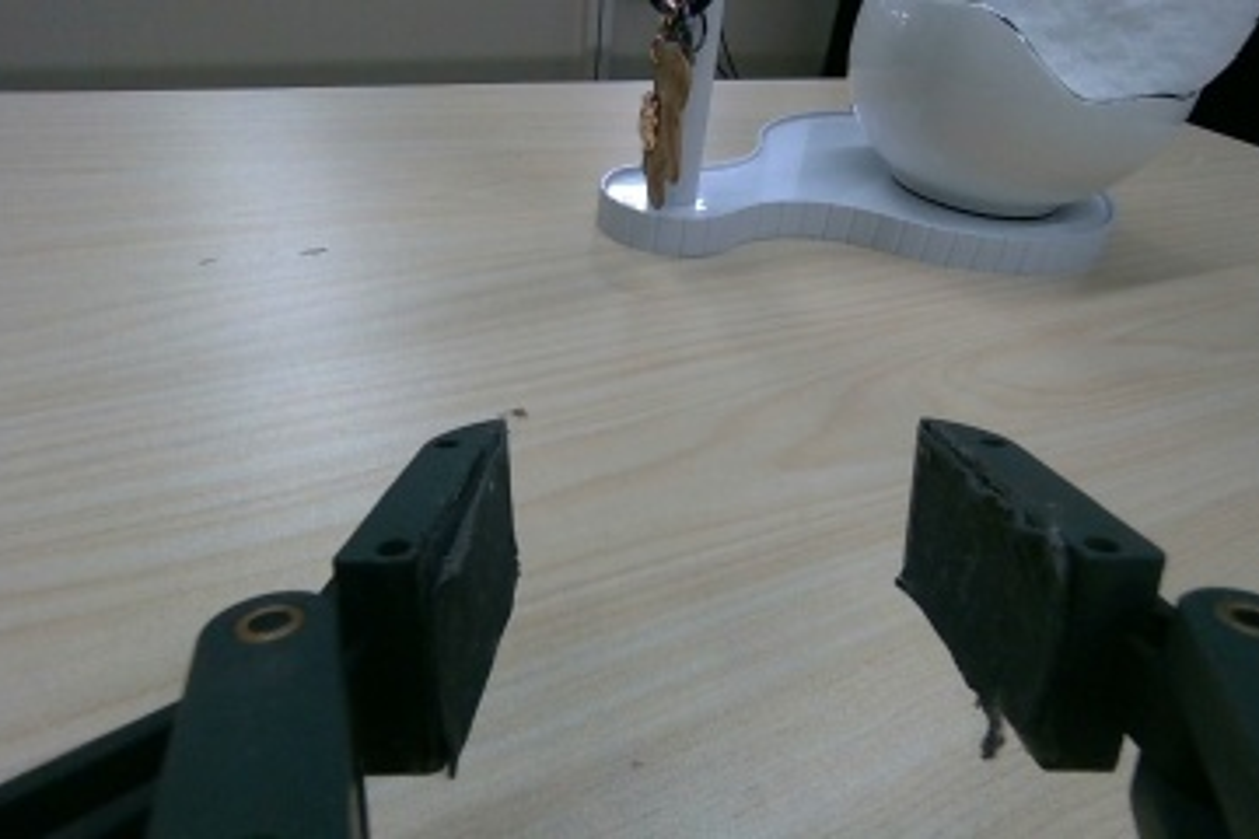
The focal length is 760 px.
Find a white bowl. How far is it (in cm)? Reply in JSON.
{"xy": [991, 141], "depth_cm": 28.0}
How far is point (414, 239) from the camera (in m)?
0.272
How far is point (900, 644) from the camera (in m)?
0.152
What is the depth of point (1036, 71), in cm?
26.0
